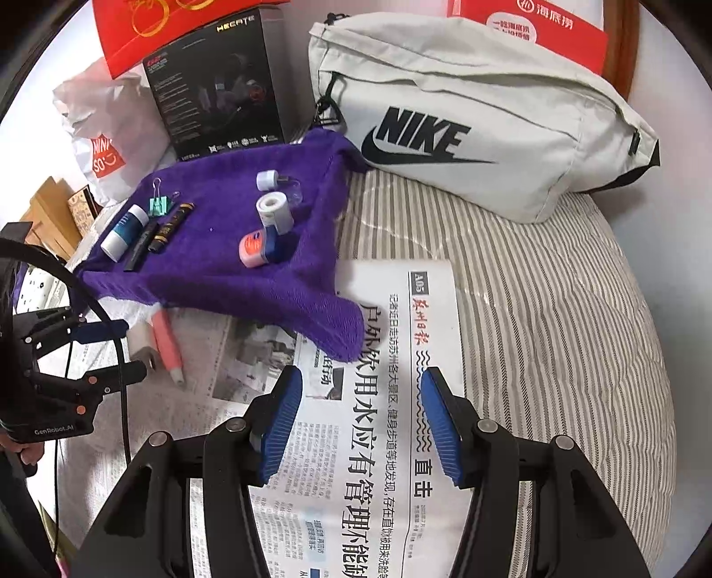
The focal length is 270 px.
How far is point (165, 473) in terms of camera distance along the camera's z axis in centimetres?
4.9

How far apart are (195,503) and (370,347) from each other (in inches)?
6.72

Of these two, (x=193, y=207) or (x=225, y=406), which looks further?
(x=193, y=207)

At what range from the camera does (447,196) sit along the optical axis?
271mm

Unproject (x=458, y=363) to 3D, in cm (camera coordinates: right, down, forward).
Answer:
(6.4, 4.1, 17.1)

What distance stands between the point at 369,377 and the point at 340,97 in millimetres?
270

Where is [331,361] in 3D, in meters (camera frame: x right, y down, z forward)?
(-0.020, 0.040, 0.181)

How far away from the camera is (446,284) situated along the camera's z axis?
7.80 inches

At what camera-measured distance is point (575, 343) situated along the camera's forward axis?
17.4 centimetres

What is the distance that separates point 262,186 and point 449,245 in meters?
0.210

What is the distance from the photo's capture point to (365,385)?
17.0 centimetres

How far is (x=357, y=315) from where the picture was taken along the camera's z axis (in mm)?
168

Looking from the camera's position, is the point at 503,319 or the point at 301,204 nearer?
the point at 503,319

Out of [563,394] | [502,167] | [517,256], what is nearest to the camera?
[563,394]

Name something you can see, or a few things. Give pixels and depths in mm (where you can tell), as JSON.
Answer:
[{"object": "striped bed cover", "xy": [556, 311], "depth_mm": 192}, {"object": "towel", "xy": [222, 267], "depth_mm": 227}, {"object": "white Nike bag", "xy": [467, 134], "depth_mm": 194}, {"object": "black headset box", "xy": [218, 89], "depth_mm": 262}, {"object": "Miniso bag", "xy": [111, 142]}, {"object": "newspaper", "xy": [387, 444], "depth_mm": 148}]

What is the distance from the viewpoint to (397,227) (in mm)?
247

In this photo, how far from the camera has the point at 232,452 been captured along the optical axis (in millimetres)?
61

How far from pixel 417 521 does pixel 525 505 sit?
7.5cm
